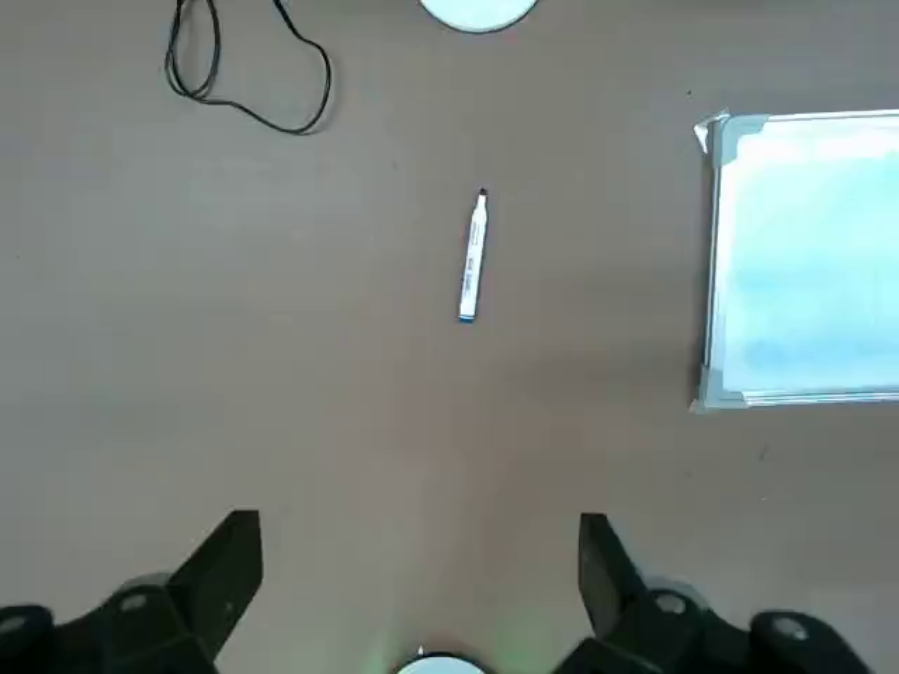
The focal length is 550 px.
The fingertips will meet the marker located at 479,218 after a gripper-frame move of 2.9 cm to the right, 12.8 cm up and 42.3 cm forward.
